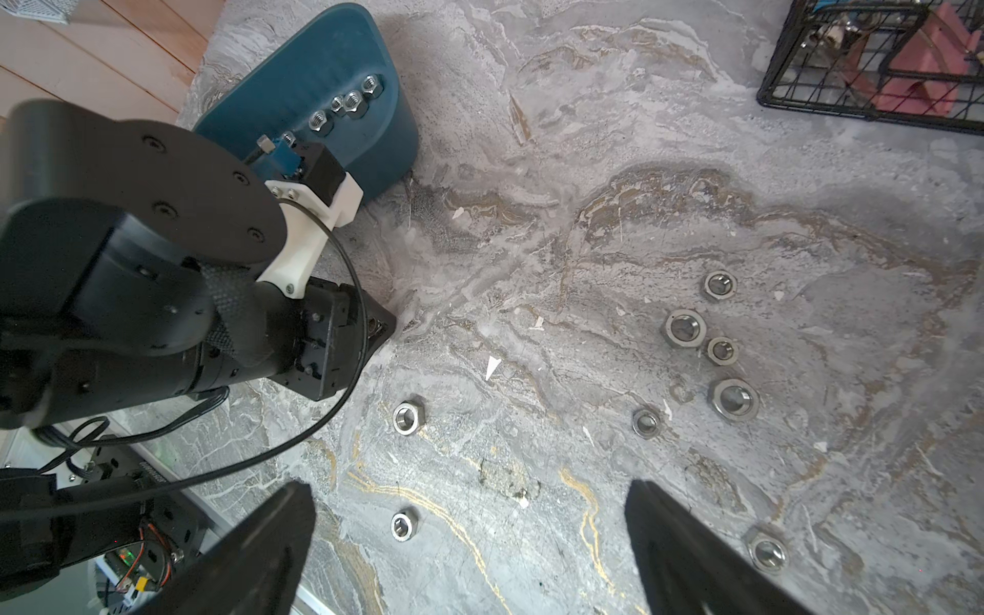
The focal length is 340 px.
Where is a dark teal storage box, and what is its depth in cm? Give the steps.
Position in the image: (329, 58)
Endpoints: (269, 57), (383, 191)
Apparent size = sqrt((383 - 269)^2 + (191 - 57)^2) = 176 px
Actual size: about 17.9 cm
Distance from the camera = focal length * actual size / apparent size = 340 * 17.9 / 176 = 34.6 cm
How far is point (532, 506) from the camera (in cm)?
25.1
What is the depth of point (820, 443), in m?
0.205
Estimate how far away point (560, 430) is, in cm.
25.4
